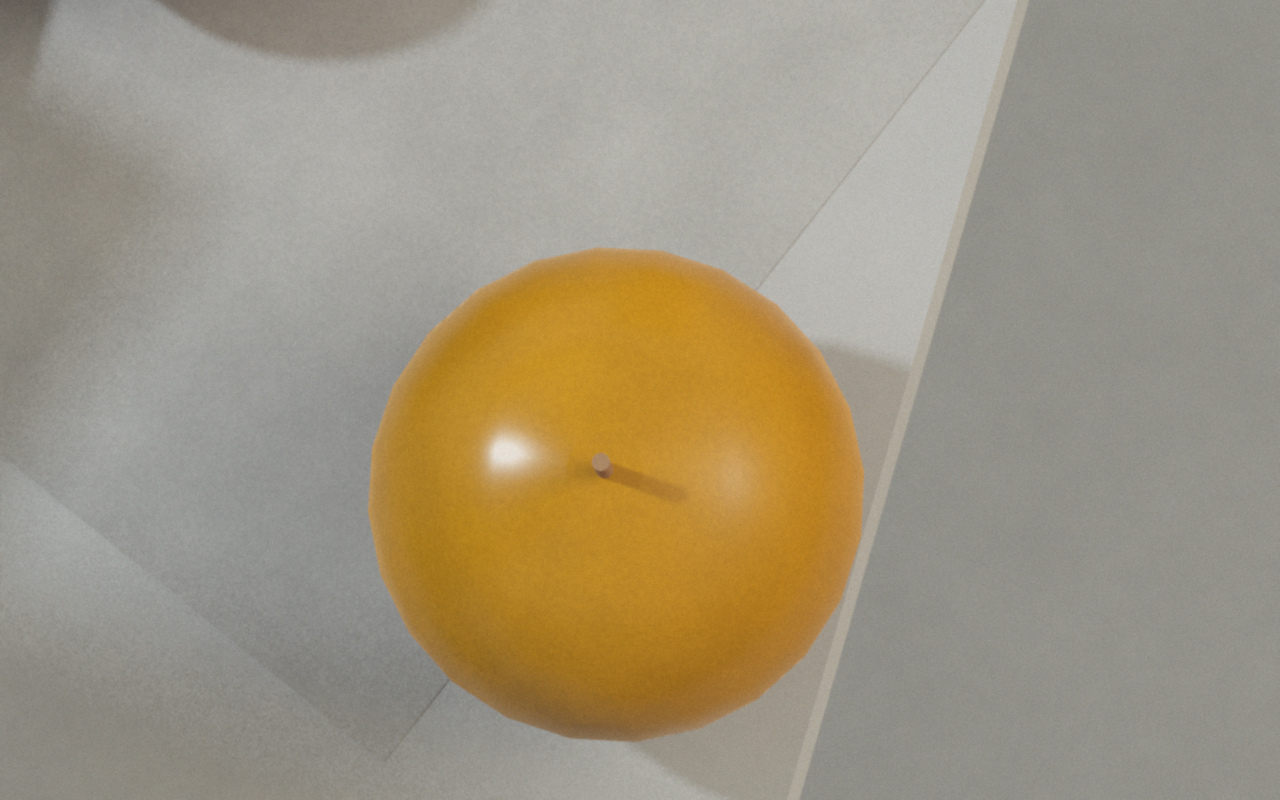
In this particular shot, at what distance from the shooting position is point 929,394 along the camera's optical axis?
1398 mm

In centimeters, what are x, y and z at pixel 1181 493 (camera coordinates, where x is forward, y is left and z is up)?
(138.6, -27.2, -4.7)

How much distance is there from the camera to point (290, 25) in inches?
18.82

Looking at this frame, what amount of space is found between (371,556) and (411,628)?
4.8 cm

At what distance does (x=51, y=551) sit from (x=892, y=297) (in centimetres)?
14.9

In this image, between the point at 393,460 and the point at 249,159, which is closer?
the point at 393,460

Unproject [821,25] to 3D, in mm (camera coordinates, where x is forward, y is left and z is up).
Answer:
(474, -31, 64)

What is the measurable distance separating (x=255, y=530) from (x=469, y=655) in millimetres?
73

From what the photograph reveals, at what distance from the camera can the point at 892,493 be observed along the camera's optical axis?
1392 millimetres

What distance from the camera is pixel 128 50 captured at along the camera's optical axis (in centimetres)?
47.9

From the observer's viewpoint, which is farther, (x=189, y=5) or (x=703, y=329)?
(x=189, y=5)

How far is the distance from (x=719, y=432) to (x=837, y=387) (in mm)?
34

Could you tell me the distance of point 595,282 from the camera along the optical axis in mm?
409

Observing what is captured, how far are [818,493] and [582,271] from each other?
49mm

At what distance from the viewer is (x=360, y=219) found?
473 millimetres

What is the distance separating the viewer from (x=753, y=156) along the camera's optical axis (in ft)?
1.547

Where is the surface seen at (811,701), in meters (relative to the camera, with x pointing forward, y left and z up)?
(0.459, -0.029, -0.050)

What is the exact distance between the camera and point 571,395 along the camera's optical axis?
1.303 feet

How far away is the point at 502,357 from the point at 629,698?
53mm

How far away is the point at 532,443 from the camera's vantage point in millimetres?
396
